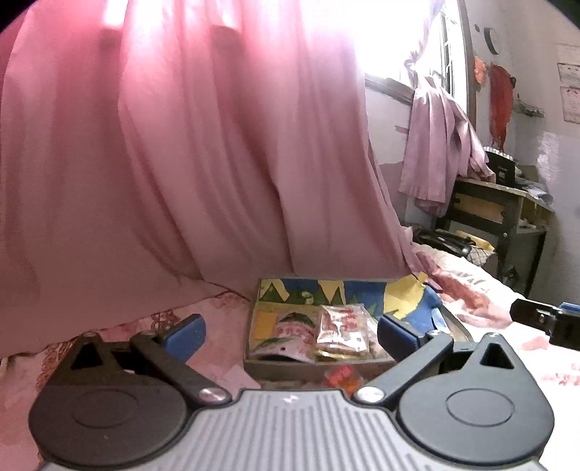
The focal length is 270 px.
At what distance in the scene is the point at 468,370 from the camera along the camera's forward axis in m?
0.06

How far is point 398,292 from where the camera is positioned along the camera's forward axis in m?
0.55

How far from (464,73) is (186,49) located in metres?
1.29

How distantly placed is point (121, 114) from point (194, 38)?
0.731ft

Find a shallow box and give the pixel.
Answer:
(254, 326)

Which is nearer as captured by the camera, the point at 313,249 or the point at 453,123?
the point at 313,249

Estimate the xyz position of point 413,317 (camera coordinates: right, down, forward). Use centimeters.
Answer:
(23.6, 12.6, 47.2)

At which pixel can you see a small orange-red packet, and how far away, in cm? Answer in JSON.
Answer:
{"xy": [341, 377], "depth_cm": 27.4}

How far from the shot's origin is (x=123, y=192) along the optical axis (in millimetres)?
438

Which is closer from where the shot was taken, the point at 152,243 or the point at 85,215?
the point at 85,215

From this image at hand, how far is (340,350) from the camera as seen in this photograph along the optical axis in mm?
325

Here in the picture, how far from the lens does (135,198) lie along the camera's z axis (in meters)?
0.45

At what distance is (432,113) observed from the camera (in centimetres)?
76.3

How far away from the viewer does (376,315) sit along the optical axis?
0.48 metres

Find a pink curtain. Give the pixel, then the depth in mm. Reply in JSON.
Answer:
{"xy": [181, 163], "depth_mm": 442}

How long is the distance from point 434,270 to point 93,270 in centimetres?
75.2

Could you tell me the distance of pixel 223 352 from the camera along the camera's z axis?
1.172ft

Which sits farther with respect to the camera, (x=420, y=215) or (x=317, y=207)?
(x=420, y=215)

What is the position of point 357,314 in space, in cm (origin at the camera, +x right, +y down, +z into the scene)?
(10.2, 9.5, 39.6)

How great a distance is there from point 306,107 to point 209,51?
249mm
